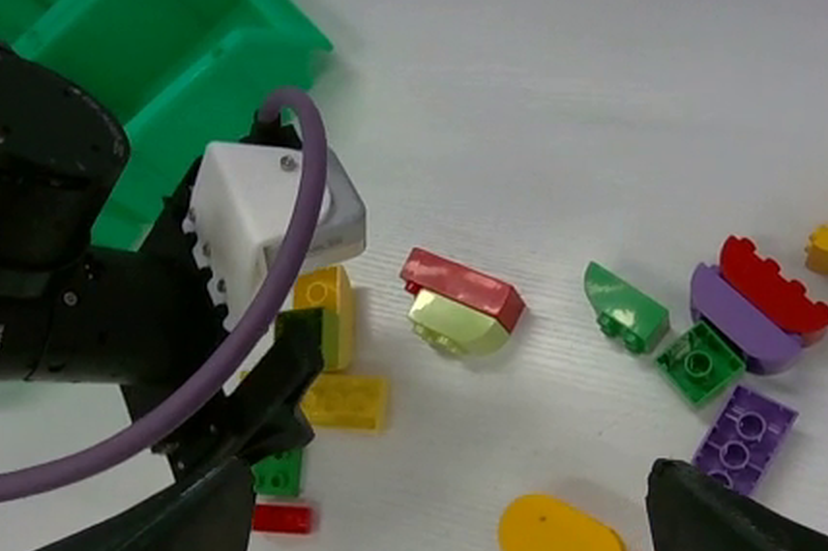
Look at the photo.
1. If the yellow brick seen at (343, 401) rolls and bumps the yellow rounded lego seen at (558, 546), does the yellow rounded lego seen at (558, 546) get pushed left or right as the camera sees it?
right
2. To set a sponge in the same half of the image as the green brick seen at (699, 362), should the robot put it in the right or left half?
right
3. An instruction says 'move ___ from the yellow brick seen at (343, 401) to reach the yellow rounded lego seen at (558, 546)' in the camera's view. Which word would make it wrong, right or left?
left
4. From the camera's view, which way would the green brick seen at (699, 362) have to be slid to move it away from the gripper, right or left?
right
